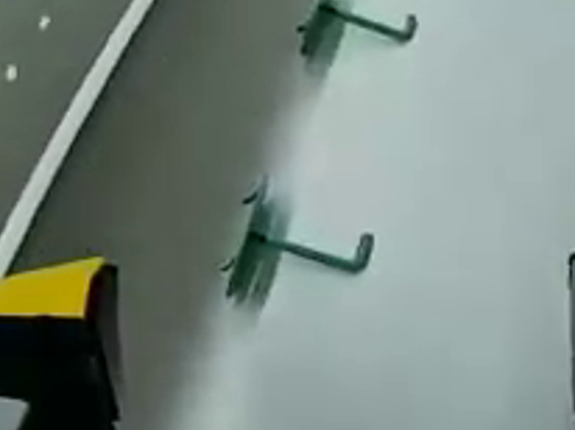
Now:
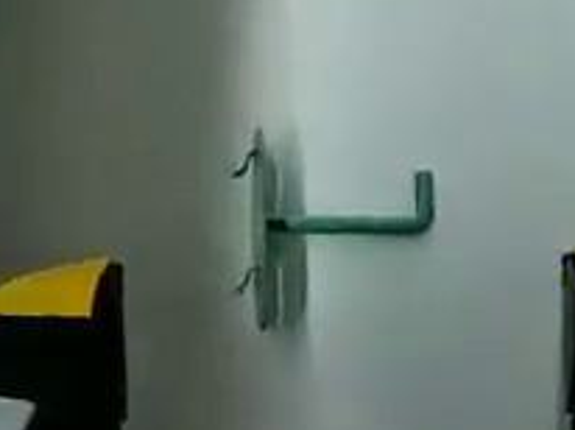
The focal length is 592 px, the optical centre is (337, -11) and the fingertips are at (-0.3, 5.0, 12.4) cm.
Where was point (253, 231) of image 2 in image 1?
[242, 237]
